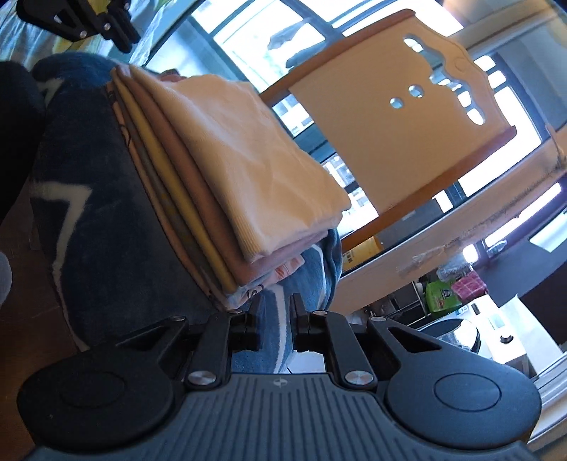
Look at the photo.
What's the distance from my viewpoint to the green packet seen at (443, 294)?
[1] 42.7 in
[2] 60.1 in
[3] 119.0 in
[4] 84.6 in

[2] 60.1 in

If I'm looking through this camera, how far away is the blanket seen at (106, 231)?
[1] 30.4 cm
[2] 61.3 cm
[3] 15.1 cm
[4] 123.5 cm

[3] 15.1 cm

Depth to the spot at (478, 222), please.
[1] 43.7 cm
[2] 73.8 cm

[1] 43.7 cm

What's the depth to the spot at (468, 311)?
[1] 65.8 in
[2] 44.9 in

[2] 44.9 in

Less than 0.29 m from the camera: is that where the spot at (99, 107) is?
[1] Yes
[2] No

[1] Yes

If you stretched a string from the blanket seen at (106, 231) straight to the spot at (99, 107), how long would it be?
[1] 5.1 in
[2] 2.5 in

[1] 5.1 in

